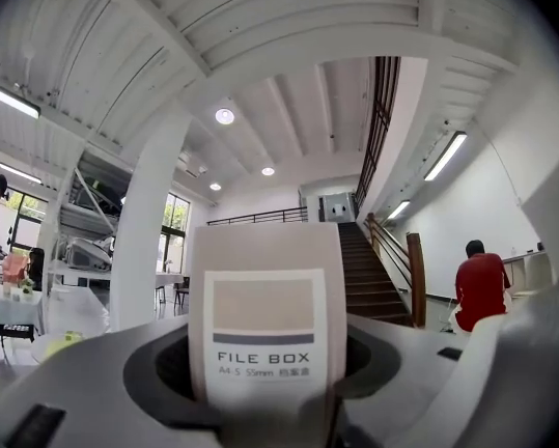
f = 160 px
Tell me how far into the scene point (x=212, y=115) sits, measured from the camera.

442 centimeters

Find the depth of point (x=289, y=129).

561 centimeters

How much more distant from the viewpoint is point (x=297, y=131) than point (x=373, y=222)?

214 centimeters

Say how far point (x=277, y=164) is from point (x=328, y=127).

298 centimeters

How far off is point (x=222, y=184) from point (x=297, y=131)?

446 centimeters

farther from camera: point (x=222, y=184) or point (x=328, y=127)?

point (x=222, y=184)

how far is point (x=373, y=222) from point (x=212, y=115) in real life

592 centimeters

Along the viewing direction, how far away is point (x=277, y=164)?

757 centimeters

